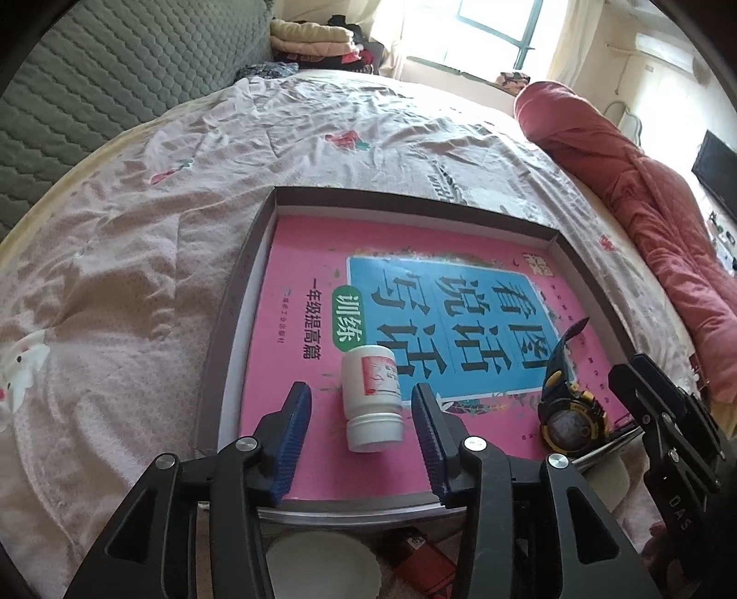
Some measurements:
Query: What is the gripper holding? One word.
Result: Nothing
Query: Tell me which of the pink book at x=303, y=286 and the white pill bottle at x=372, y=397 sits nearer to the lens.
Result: The white pill bottle
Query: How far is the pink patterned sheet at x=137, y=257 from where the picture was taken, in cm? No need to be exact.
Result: Around 16 centimetres
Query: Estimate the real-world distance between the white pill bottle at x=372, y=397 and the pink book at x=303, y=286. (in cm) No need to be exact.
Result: Around 10 centimetres
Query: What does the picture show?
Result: A black gripper is over a shallow box on a bed, with a white bottle and a black watch lying on a pink Chinese book inside it.
